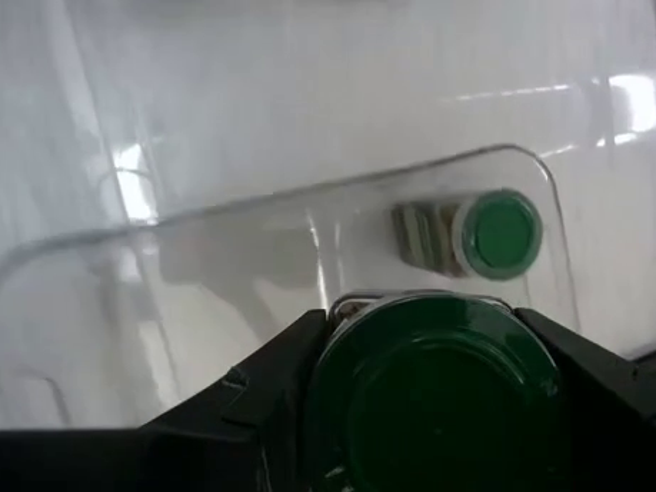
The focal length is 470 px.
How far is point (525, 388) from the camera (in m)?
0.076
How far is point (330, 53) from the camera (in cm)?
30.0
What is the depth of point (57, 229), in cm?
26.1
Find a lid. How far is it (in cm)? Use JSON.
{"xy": [432, 366], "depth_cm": 7.5}
